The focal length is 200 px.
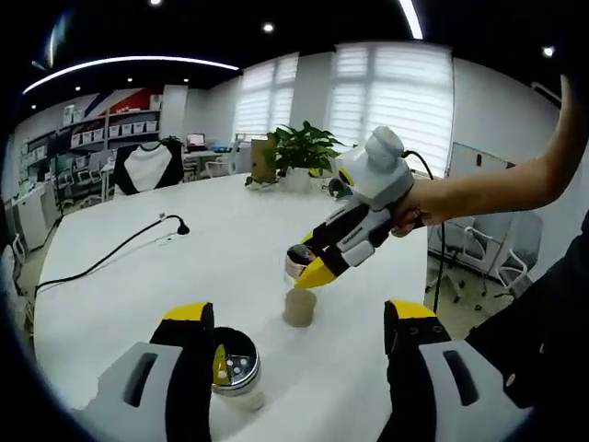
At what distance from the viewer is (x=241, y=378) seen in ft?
0.294

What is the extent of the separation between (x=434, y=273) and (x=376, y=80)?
2399mm

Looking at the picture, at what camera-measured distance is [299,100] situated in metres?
2.644

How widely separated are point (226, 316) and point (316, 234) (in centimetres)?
19.1

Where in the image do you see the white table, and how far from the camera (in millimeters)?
[184, 276], 323 millimeters

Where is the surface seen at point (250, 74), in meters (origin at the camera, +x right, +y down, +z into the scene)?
(-1.049, -3.036, 3.121)

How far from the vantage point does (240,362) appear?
0.331 ft

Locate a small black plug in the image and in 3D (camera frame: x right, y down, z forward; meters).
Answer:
(182,226), at (-0.323, 0.018, 0.460)

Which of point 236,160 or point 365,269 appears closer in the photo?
point 365,269

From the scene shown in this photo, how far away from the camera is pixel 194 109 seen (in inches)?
155.73

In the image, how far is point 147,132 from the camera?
3070mm

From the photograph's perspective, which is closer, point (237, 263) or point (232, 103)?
point (237, 263)

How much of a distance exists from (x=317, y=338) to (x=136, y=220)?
0.657m

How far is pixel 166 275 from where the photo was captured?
1.014 feet

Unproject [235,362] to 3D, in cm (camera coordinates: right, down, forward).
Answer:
(-4.5, 9.7, 10.0)

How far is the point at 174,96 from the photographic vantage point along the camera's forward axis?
3.260 metres

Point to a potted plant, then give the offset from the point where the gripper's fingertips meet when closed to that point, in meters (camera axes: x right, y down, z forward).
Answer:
[300, 149], offset (0.001, -0.377, 0.745)

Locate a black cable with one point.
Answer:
(109,256)

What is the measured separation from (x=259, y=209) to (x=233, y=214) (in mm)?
109

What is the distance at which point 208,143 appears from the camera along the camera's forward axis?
3162 millimetres

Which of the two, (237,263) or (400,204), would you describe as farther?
(237,263)
